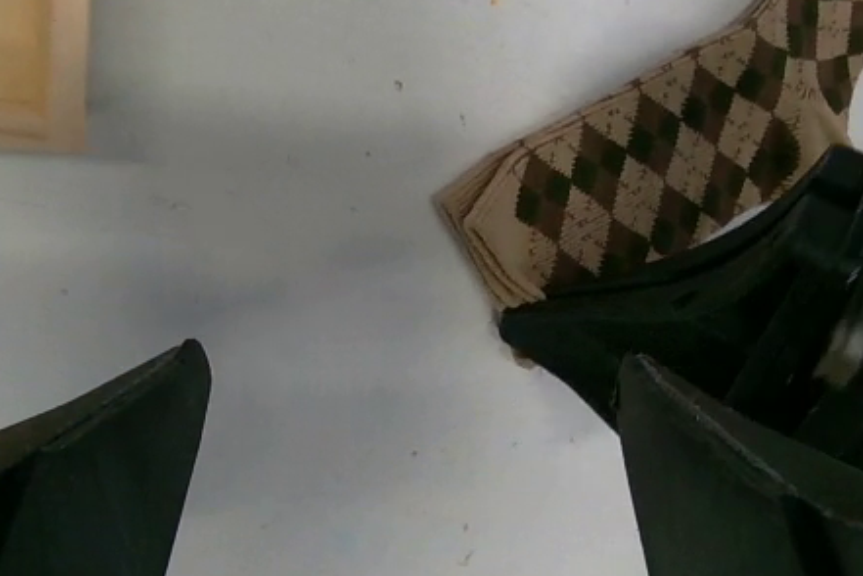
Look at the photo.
Prompt: How far left/right must the TCP travel to sit in line with the tan sock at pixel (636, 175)?
Response: Right by 3.0 in

Prompt: if the hand moves 2.2 in straight ahead, does it still fall short of the tan sock
Response: Yes

